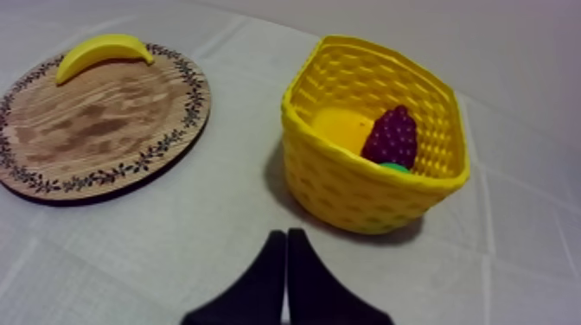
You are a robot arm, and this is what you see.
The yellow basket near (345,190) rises 11 centimeters from the table.
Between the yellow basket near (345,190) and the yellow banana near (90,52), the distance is 40 centimeters.
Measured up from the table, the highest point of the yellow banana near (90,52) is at 4 centimeters.
